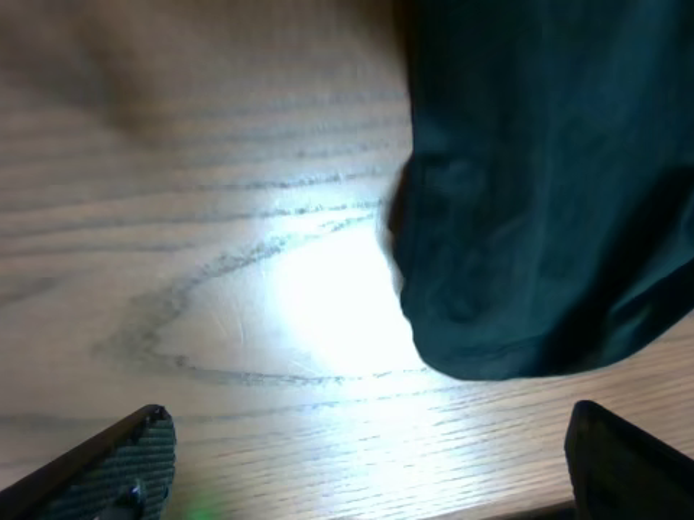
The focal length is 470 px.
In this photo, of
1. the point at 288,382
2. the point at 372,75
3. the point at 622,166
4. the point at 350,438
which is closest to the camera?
the point at 372,75

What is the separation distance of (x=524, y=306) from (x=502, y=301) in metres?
0.011

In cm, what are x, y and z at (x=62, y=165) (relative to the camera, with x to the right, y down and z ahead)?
(-8.3, -2.8, 14.0)

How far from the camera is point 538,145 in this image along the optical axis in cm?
15.3

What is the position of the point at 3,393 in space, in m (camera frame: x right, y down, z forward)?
(-0.126, 0.049, 0.175)

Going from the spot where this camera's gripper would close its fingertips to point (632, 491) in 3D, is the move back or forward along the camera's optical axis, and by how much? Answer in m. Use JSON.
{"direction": "back", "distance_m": 0.024}

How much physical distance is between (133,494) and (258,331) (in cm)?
9.7

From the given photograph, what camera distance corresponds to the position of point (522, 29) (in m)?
0.137

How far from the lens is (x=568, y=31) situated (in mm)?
140

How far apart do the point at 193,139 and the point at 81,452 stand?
0.313 feet

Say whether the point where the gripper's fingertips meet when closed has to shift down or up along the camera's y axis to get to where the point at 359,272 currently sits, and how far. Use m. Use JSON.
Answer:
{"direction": "up", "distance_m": 0.029}

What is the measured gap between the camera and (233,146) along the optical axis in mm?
144

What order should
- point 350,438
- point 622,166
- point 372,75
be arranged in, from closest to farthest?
point 372,75, point 622,166, point 350,438

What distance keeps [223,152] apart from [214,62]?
2.5 cm

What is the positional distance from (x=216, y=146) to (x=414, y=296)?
85 mm

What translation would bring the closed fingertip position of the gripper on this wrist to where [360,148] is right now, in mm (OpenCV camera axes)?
(2, -69, 54)

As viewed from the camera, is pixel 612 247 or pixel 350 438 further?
pixel 350 438

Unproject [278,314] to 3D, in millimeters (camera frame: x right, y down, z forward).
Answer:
(-25, 20, 175)

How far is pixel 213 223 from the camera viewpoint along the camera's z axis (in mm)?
155

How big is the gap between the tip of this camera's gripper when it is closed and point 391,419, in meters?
0.122

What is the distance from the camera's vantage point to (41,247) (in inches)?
5.92

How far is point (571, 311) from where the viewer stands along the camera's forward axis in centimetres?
18.2

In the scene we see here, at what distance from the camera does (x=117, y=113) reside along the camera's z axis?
0.443ft

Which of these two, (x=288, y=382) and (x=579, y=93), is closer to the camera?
(x=579, y=93)

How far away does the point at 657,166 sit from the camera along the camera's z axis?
0.164 m

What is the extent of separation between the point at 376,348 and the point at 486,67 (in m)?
0.110

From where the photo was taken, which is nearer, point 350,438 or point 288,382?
point 288,382
